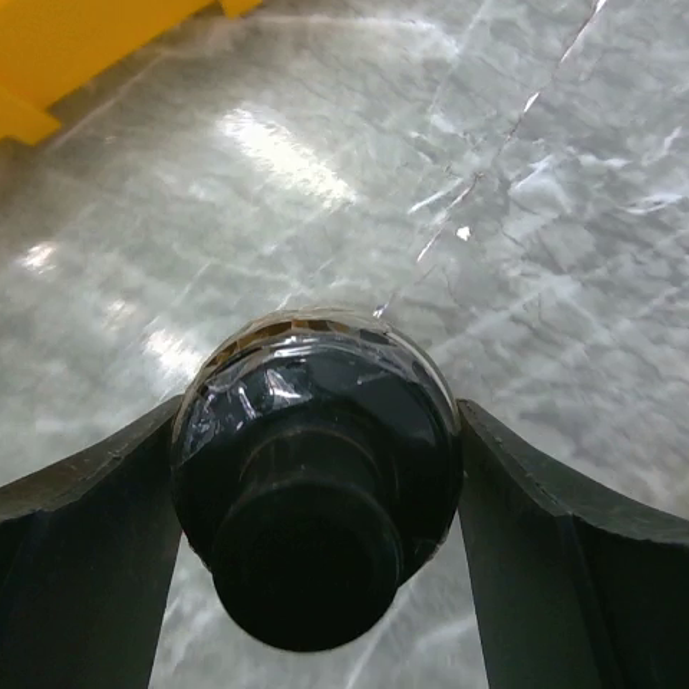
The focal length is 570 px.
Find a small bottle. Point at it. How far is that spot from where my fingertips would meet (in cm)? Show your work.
Where the fingertips would meet: at (322, 412), depth ≈ 14.9 cm
Small bottle: at (317, 460), depth ≈ 9.4 cm
Forward = object depth - fingertip depth = 9.4 - 14.9 = -5.5 cm
Right of the fingertips ≈ 0.1 cm
Down from the fingertips ≈ 0.1 cm
Total distance = √(forward² + right² + down²) = √((-5.5)² + 0.1² + 0.1²) = 5.5 cm
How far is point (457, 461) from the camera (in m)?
0.118
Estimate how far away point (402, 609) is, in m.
0.239
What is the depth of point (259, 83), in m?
0.216
